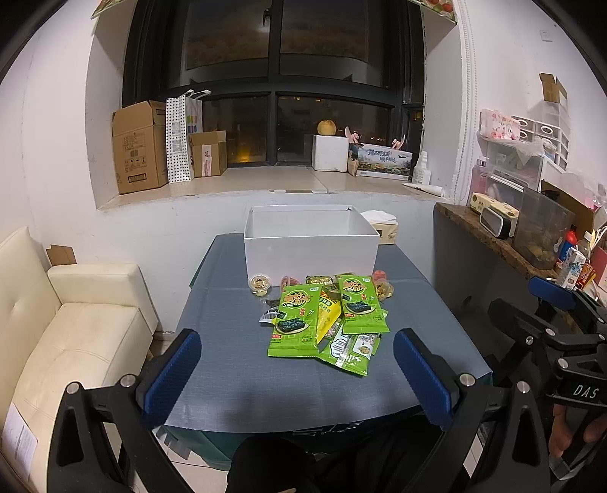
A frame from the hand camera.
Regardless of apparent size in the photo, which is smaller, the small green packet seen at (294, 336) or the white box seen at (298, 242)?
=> the small green packet
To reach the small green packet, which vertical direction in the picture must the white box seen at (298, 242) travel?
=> down
